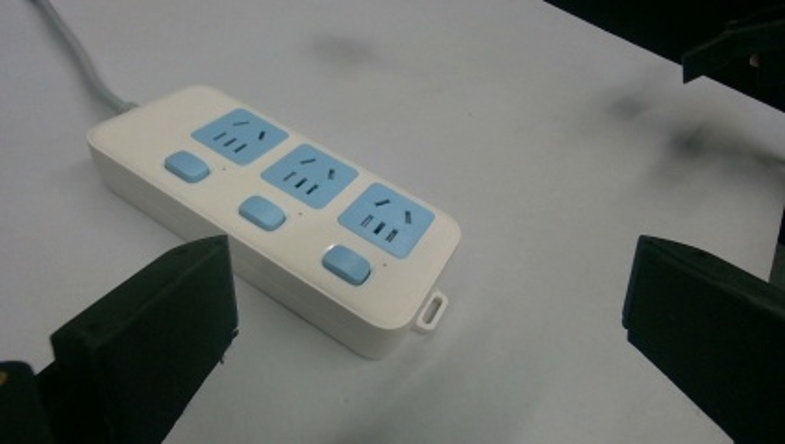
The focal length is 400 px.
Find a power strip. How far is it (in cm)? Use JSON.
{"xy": [341, 245], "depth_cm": 16.3}
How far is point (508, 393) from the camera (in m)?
0.168
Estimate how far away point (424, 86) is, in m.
0.327
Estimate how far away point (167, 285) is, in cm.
6.5
